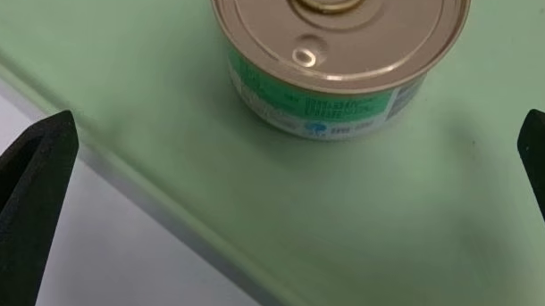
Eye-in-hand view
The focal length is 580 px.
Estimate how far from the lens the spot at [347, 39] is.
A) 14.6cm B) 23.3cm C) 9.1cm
A
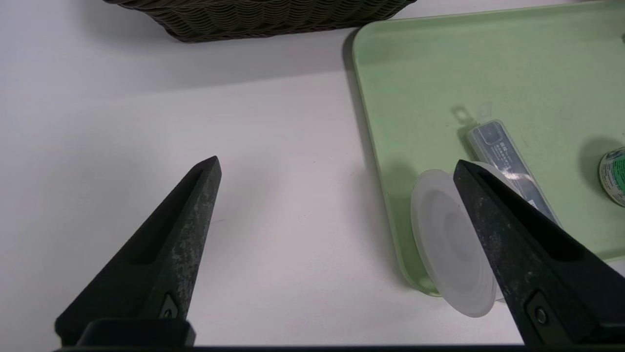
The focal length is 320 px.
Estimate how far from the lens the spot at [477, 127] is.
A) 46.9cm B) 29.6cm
B
